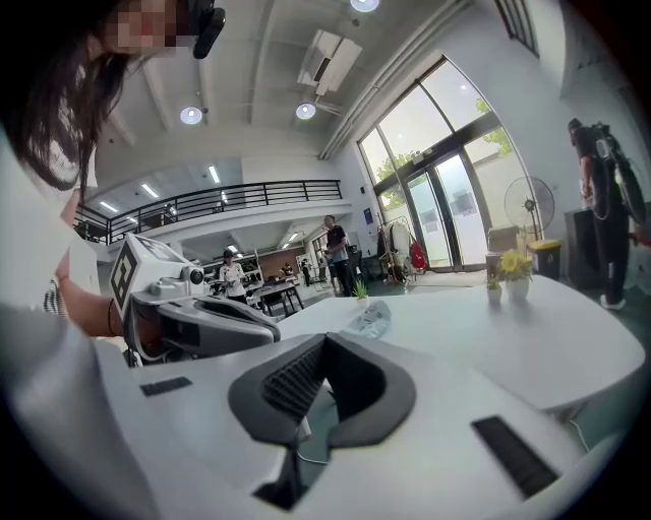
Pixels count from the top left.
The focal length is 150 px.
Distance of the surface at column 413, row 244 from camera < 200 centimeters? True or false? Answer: False.
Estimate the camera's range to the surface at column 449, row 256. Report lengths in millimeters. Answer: About 2761 millimeters.
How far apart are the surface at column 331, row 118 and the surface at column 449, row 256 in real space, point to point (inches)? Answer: About 209.3 inches.
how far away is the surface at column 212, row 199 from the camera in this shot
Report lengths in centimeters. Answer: About 354.2 centimeters.
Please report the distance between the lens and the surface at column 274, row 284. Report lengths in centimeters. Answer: About 270.2 centimeters.
